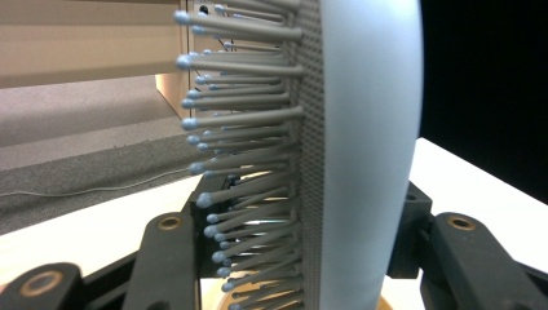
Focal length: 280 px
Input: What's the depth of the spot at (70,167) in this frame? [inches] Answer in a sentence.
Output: It's about 49.8 inches away.
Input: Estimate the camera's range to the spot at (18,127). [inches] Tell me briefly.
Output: Around 57.2 inches.
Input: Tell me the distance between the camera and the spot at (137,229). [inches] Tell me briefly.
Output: 11.0 inches, roughly.
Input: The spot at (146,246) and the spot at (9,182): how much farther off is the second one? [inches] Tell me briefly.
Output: 42.5 inches.
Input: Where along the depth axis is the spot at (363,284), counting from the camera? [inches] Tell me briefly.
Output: Depth: 2.5 inches.
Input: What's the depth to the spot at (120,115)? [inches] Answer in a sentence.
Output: It's about 66.4 inches away.
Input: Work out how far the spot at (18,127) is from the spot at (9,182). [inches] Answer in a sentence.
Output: That's roughly 18.7 inches.
